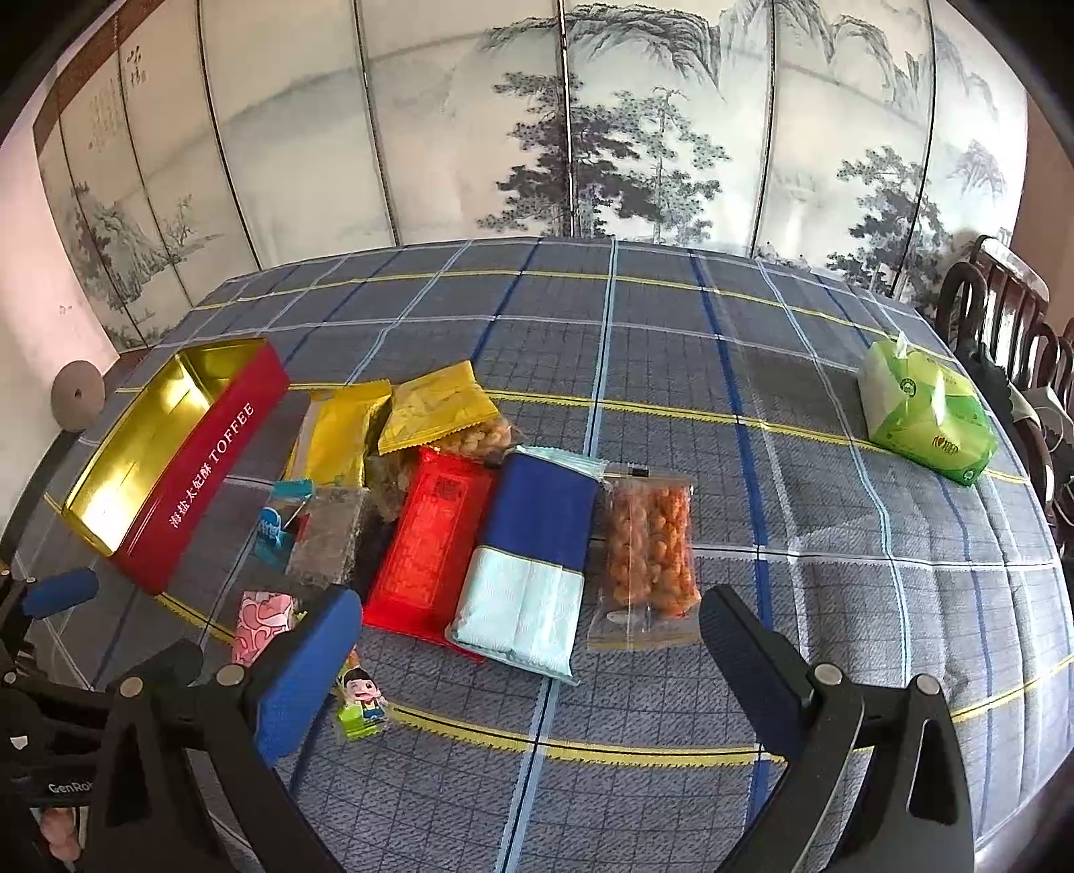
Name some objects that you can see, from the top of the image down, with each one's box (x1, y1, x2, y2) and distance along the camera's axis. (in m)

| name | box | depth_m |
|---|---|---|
| yellow snack packet | [379, 361, 499, 455] | 0.247 |
| yellow snack packet | [285, 379, 391, 488] | 0.251 |
| clear bag of nuts | [430, 416, 522, 462] | 0.247 |
| red snack packet | [362, 447, 495, 647] | 0.182 |
| clear bag of nuts | [587, 475, 701, 649] | 0.178 |
| small teal packet | [253, 479, 314, 571] | 0.202 |
| pink candy packet | [232, 592, 297, 668] | 0.168 |
| small cartoon candy packet | [336, 647, 387, 740] | 0.147 |

